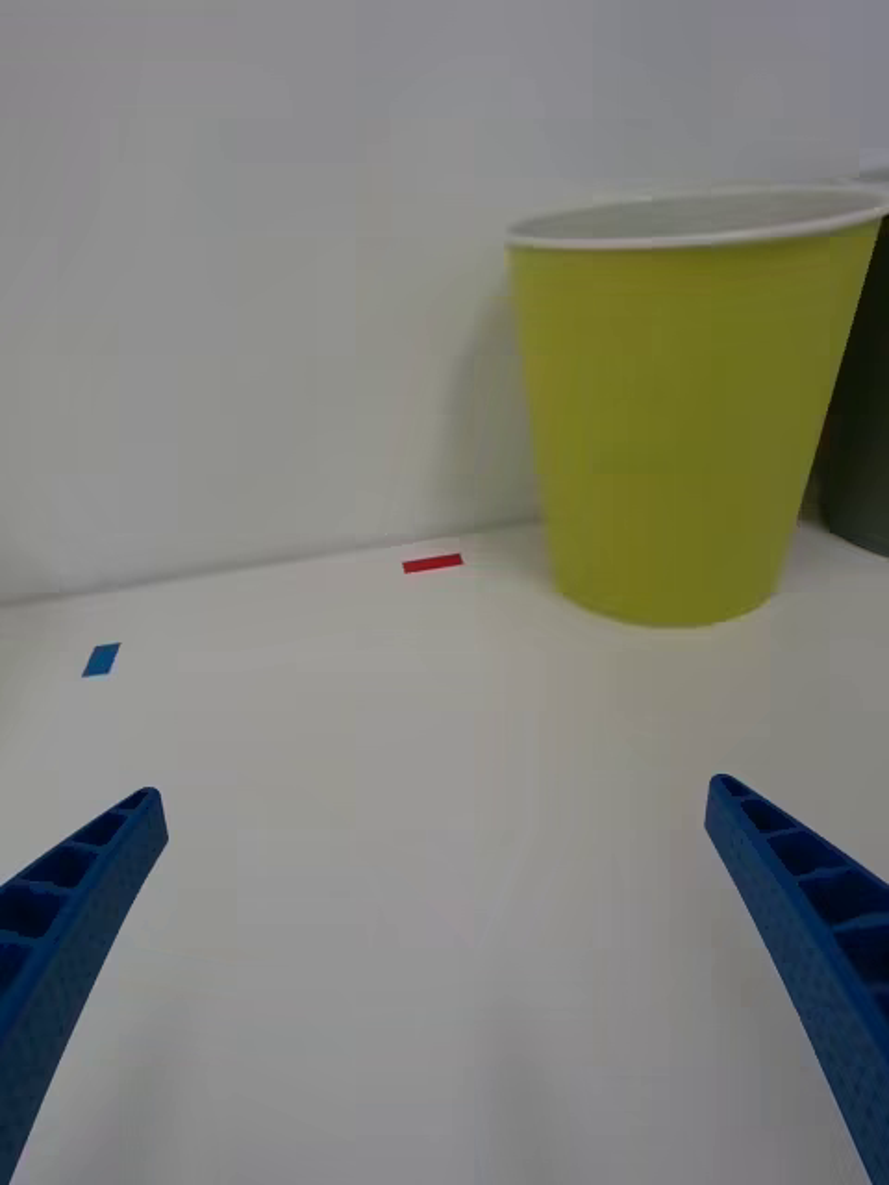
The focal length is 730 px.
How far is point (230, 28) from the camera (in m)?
0.413
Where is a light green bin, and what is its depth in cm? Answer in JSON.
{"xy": [678, 408], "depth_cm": 37.6}
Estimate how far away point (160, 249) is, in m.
0.469
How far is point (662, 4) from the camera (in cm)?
43.2
